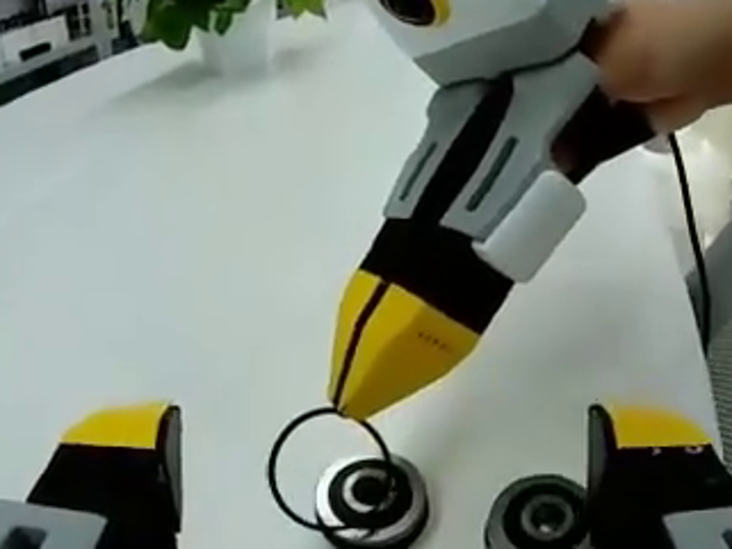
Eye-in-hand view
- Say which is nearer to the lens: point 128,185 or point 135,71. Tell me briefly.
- Going with point 128,185.
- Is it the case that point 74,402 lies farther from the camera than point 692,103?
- Yep
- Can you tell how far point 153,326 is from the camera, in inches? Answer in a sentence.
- It's 10.7 inches away.
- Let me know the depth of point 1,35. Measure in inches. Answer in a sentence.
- I'd estimate 63.7 inches.
